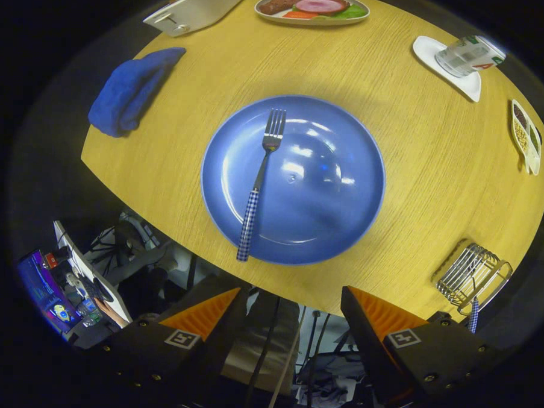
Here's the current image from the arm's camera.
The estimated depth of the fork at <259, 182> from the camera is 216 millimeters.
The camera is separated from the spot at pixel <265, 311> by 465 millimeters.
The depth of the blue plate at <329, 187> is 216 millimeters.
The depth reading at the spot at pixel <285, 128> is 211 millimeters.
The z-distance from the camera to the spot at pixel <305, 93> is 206 millimeters.
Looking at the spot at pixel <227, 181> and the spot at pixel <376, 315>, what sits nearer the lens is the spot at pixel <376, 315>.
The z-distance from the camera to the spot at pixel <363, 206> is 204 millimeters.
